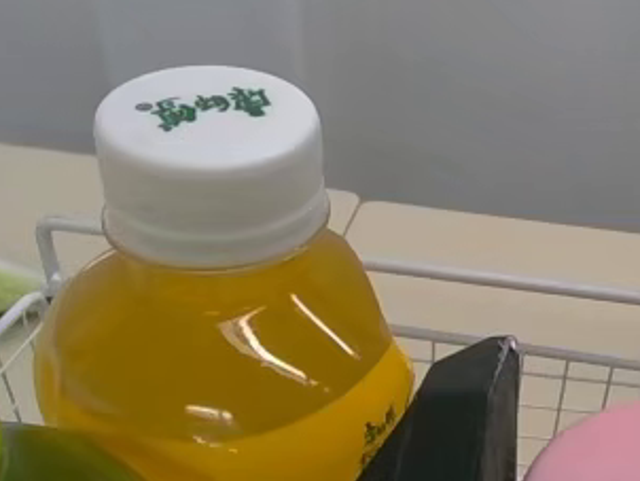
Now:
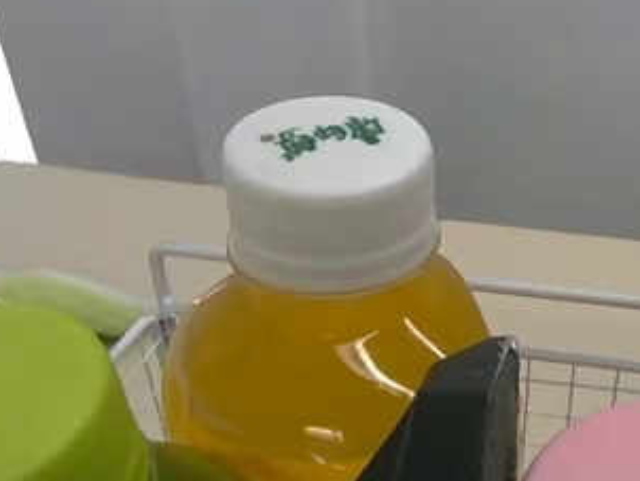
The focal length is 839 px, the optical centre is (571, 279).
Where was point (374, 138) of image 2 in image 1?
[258, 110]
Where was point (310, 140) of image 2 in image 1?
[190, 111]
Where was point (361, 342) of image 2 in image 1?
[245, 319]
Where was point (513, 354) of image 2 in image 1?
on the gripper
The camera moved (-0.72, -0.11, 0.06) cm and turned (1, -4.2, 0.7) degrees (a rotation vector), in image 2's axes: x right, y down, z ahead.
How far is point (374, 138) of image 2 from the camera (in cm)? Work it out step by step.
Match in image 1: (258, 110)
Lens distortion: small
Without the rotation = (258, 110) rotated by (-1, 4.2, -0.7) degrees = (325, 132)
Parallax in x = 325 - 374 = -49 px
Pixels from centre = 325 - 571 = -246 px
Depth = (focal length * move right - pixels from centre * move ahead) / parallax = (839 * (-0.72) - (-246) * 0.06) / (-49) = (-604.08 - (-14.76)) / (-49) = -589.32 / (-49) = 12.0 cm
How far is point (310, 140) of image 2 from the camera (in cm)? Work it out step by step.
Match in image 1: (190, 111)
Lens distortion: small
Without the rotation = (190, 111) rotated by (-1, 4.2, -0.7) degrees = (261, 135)
Parallax in x = 261 - 310 = -49 px
Pixels from centre = 261 - 571 = -310 px
Depth = (focal length * move right - pixels from centre * move ahead) / parallax = (839 * (-0.72) - (-310) * 0.06) / (-49) = (-604.08 - (-18.6)) / (-49) = -585.48 / (-49) = 11.9 cm
